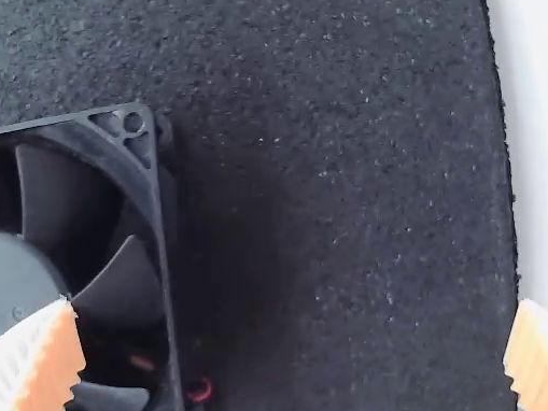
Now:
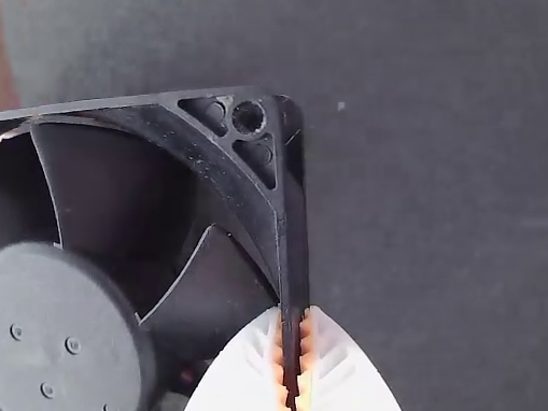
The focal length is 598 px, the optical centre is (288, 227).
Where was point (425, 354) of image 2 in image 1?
out of view
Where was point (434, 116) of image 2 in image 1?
out of view
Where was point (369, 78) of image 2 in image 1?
out of view
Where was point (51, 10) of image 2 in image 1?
out of view
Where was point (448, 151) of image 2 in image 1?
out of view
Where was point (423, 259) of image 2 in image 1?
out of view
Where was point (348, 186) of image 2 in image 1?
out of view
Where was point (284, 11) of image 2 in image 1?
out of view
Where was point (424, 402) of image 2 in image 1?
out of view
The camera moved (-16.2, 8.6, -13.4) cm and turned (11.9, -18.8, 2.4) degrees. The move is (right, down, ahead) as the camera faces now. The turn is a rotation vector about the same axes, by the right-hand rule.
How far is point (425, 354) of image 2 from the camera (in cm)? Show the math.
Match in image 1: out of view, so can't triangulate
Depth by eye ~ 31.2 cm
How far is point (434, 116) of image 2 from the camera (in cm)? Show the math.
Match in image 1: out of view, so can't triangulate
Depth by eye ~ 32.4 cm
